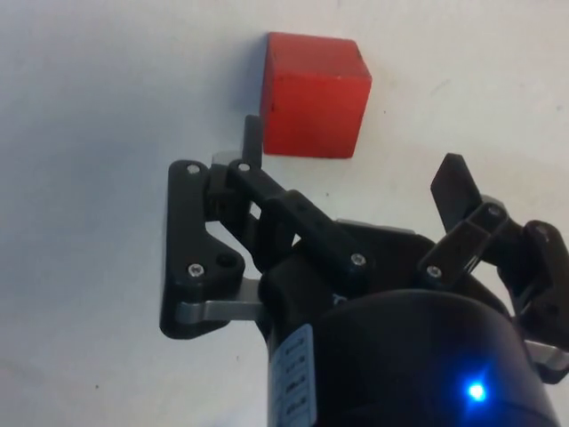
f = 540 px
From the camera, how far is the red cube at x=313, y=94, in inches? I'd estimate 11 inches.
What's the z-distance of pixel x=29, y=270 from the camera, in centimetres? Approximately 40 centimetres.
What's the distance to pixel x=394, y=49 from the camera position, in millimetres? Maybe 314 millimetres.
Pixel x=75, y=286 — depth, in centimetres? 41 centimetres.
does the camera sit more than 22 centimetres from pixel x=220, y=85 yes
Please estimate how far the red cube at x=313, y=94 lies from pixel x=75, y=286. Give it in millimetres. roughly 249 millimetres
